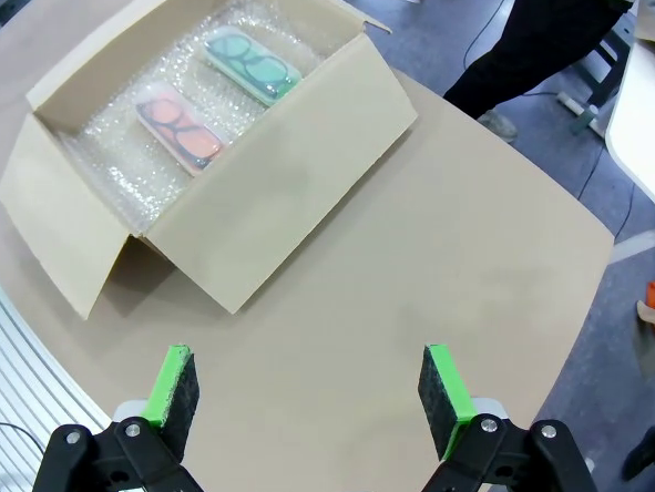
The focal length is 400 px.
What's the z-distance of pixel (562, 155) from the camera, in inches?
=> About 61.3 in
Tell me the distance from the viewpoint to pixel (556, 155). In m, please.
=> About 1.552 m
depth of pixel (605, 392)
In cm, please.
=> About 126.1 cm
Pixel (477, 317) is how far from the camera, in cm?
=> About 44.7 cm
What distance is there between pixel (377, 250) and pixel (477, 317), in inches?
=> About 5.7 in
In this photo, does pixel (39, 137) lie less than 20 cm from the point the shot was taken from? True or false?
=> False
